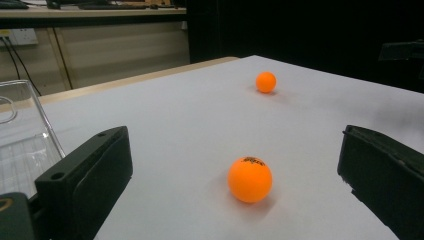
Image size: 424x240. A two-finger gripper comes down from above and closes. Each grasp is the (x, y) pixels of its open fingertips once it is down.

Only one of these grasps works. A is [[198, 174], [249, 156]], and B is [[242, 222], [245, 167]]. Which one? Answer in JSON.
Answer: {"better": "B", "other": "misses"}

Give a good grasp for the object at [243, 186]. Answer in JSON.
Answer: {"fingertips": [[204, 203], [285, 181]]}

